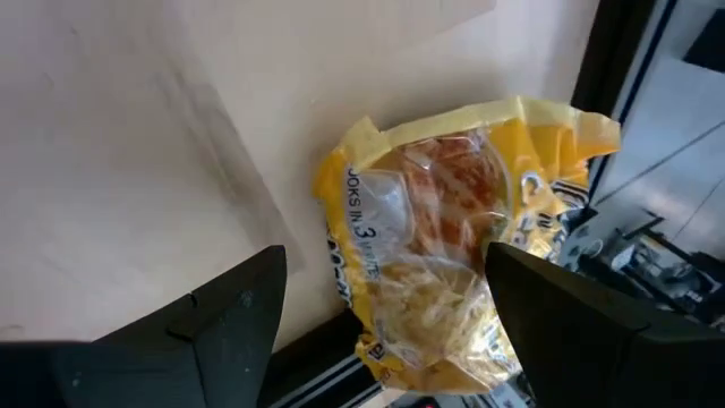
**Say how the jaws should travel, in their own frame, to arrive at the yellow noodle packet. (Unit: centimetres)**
right: 1.8 cm, then up: 0.0 cm, then forward: 0.2 cm

